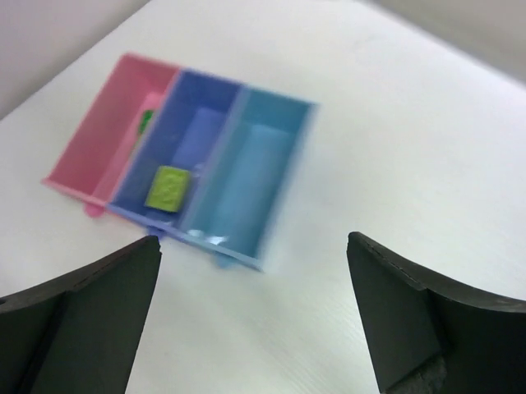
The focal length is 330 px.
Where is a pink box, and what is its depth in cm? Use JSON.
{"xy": [88, 171], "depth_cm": 36.7}
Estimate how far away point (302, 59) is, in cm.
43.2
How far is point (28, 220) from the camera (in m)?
0.379
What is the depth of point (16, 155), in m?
0.410
